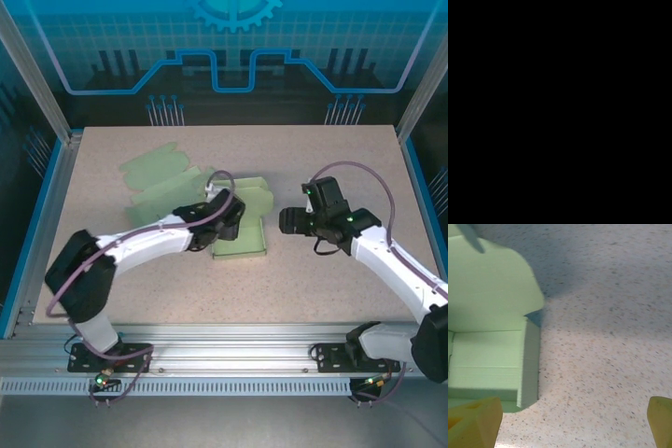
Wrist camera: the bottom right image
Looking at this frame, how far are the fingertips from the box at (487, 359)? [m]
0.215 m.
